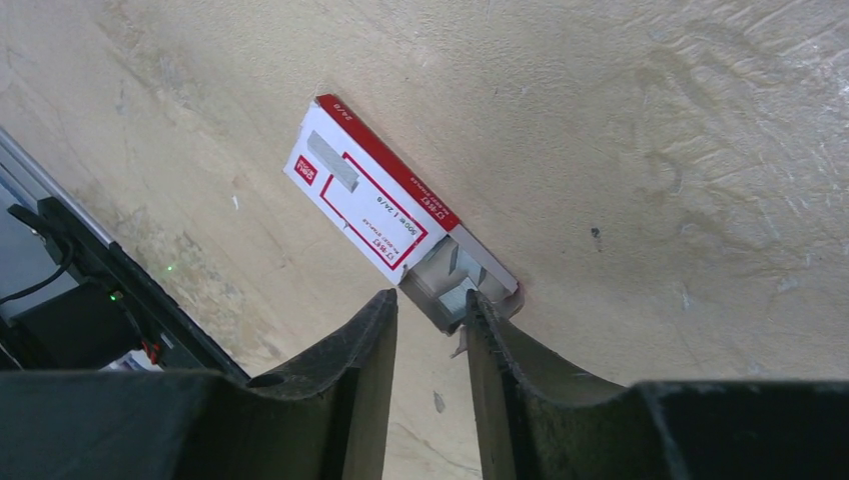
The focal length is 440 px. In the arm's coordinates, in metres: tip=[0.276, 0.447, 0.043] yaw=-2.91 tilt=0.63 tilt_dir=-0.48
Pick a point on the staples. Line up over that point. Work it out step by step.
Staples: at (468, 264)
Going straight down, the gripper lands at: (464, 284)
Offset right in the image ~ 0.001 m
Offset up in the image ~ 0.010 m
Image right, in the arm's axes = (cos(yaw), sin(yaw)) = (cos(-2.91), sin(-2.91)) = (-0.973, -0.230)
Image up, in the arm's axes = (-sin(yaw), cos(yaw)) = (0.230, -0.973)
Move = offset right * image right + offset up * image up = 0.001 * (-0.973, -0.230) + 0.010 * (0.230, -0.973) = (0.001, -0.010) m
Target = tip + move = (0.276, 0.447) + (0.001, -0.010) = (0.277, 0.437) m
Length of the move = sqrt(0.001**2 + (-0.010)**2) = 0.010 m
Already lined up (within 0.02 m)? 0.010 < 0.02, so yes
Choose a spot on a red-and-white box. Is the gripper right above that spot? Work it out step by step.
Red-and-white box: at (366, 195)
Going straight down, the gripper lands at: (464, 284)
Offset right in the image ~ -0.036 m
Offset up in the image ~ 0.035 m
Image right, in the arm's axes = (cos(yaw), sin(yaw)) = (cos(-2.91), sin(-2.91)) = (-0.973, -0.230)
Image up, in the arm's axes = (-sin(yaw), cos(yaw)) = (0.230, -0.973)
Move = offset right * image right + offset up * image up = -0.036 * (-0.973, -0.230) + 0.035 * (0.230, -0.973) = (0.043, -0.026) m
Target = tip + move = (0.276, 0.447) + (0.043, -0.026) = (0.319, 0.421) m
Length of the move = sqrt(0.043**2 + (-0.026)**2) = 0.050 m
Lined up (within 0.02 m)? 0.050 >= 0.02, so no
